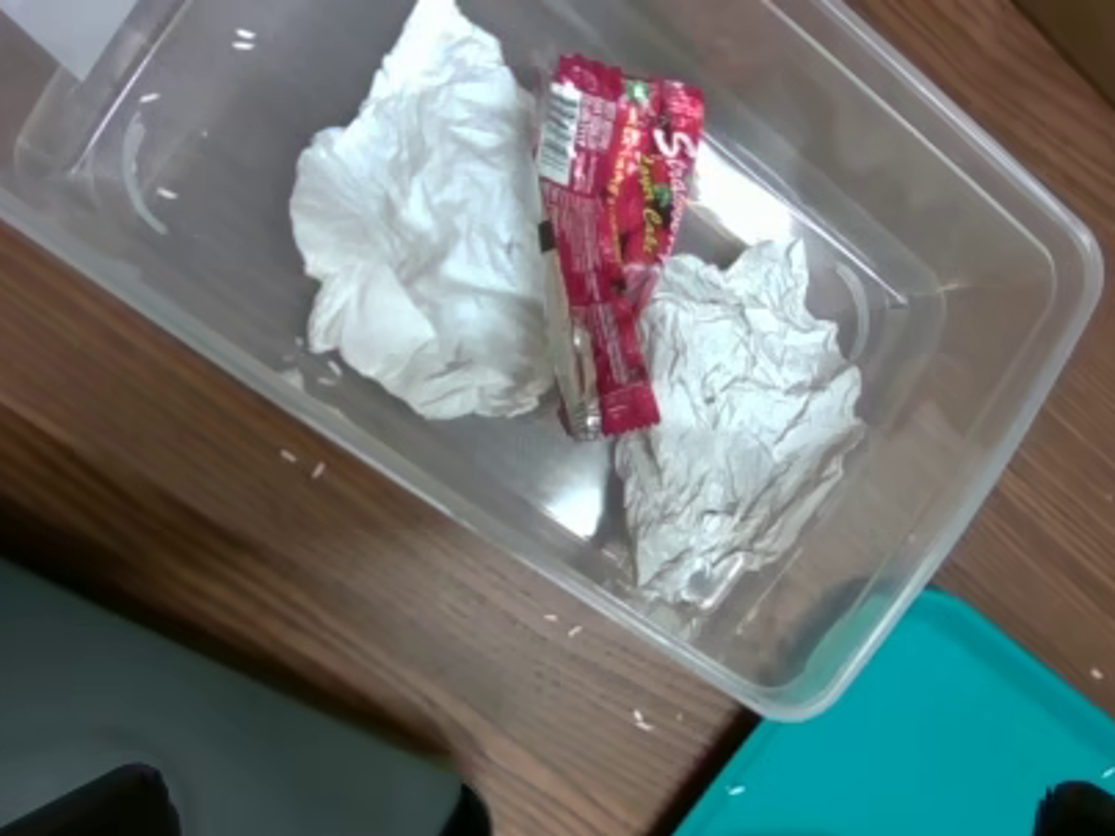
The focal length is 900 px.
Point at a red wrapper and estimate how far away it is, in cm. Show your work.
Pixel: (619, 139)
Edge pixels: (574, 433), (627, 76)
Span in the image = sqrt((627 - 574)^2 + (433 - 76)^2) = 361 px
True span: about 13.3 cm
Depth = focal length * true span / span in the image = 900 * 13.3 / 361 = 33.2 cm
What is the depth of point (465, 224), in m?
0.32
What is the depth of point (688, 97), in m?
0.33
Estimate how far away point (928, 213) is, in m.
0.33
